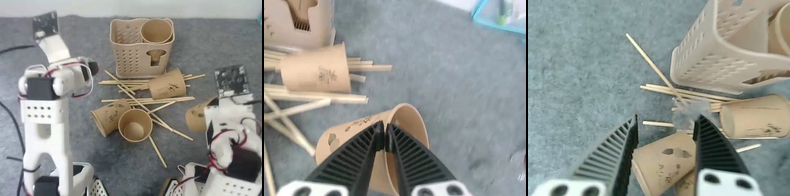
Estimate the real-world distance between the grey desk at x=577, y=60 and the spot at pixel x=746, y=150. Round it. Answer in a sentence. -> The Euclidean distance from the grey desk at x=577, y=60 to the spot at pixel x=746, y=150 measures 29 centimetres.
distance from camera to the grey desk at x=577, y=60? Round it. Answer in a sentence. -> The grey desk at x=577, y=60 has a depth from the camera of 27 centimetres.
Find the distance between the spot at pixel x=601, y=115 and the spot at pixel x=580, y=61. Round it. Answer in a sentence. -> Going straight from the spot at pixel x=601, y=115 to the spot at pixel x=580, y=61 covers 8 centimetres.
camera to the spot at pixel x=652, y=72 distance pls
Round it. Answer in a sentence. -> Judging by eye, the spot at pixel x=652, y=72 is 29 centimetres from the camera.
Tell me the distance from the camera to the spot at pixel x=610, y=120. Round it. Answer in a sentence. -> Measured from the camera, the spot at pixel x=610, y=120 is 27 centimetres away.
Find the real distance, not the image one, between the spot at pixel x=610, y=120 and the spot at pixel x=619, y=112. Round it. Answer in a sentence. -> distance from the spot at pixel x=610, y=120 to the spot at pixel x=619, y=112 is roughly 2 centimetres
From the camera, how far is the spot at pixel x=601, y=115? Round it. Answer in a sentence. -> Looking through the camera, the spot at pixel x=601, y=115 is about 27 centimetres away.
Need depth of the spot at pixel x=580, y=61 from the camera. Round it. Answer in a sentence. -> The spot at pixel x=580, y=61 has a depth from the camera of 27 centimetres.
